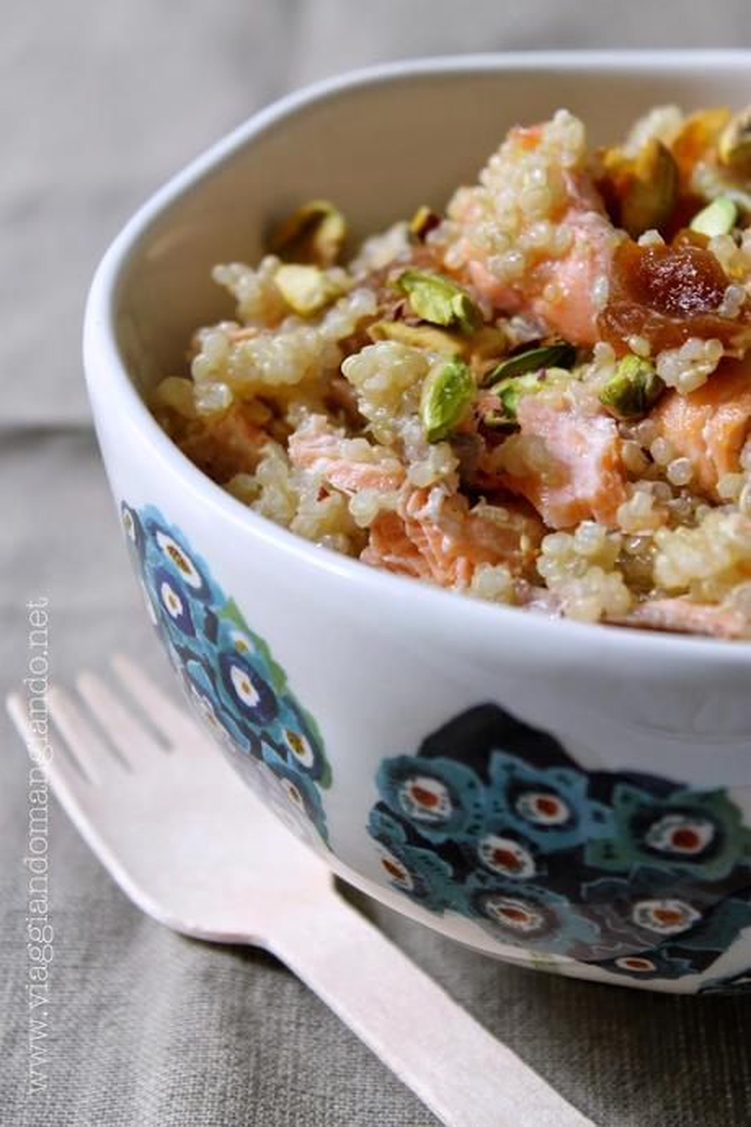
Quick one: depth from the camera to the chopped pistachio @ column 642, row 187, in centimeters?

37.1 centimeters

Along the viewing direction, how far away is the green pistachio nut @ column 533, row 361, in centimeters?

34.5 centimeters

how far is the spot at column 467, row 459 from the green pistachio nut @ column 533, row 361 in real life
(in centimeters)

2.5 centimeters

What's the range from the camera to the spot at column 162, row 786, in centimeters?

40.5 centimeters

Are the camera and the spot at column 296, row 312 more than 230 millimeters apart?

yep

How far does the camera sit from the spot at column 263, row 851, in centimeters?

39.1 centimeters

